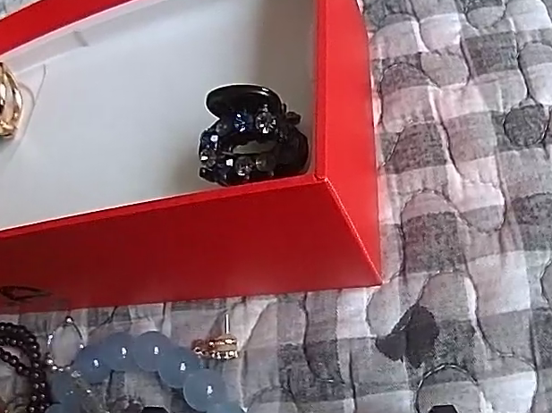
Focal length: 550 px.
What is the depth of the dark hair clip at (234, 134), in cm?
12.1
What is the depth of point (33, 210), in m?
0.15
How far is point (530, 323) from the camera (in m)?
0.13
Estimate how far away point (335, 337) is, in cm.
14.5
